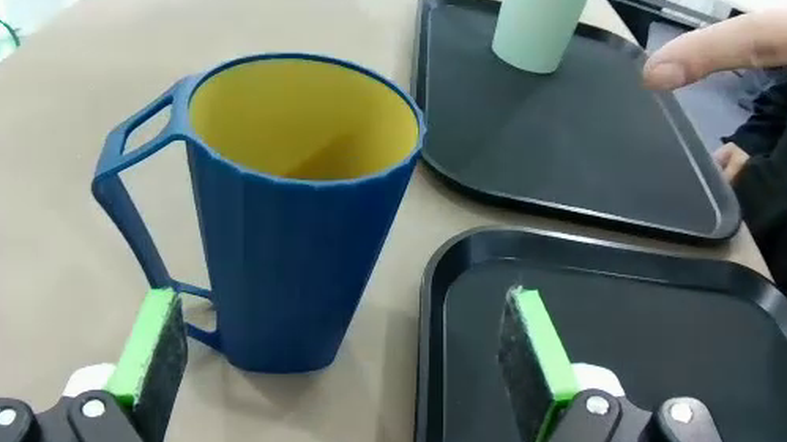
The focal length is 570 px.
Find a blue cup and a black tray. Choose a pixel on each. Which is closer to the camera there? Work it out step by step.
Blue cup: at (305, 142), depth ≈ 23.0 cm
Black tray: at (578, 142), depth ≈ 40.8 cm
Comparison: 23.0 < 40.8
Closer: blue cup
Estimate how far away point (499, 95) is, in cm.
44.8
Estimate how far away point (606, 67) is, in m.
0.533
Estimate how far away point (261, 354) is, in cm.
21.7
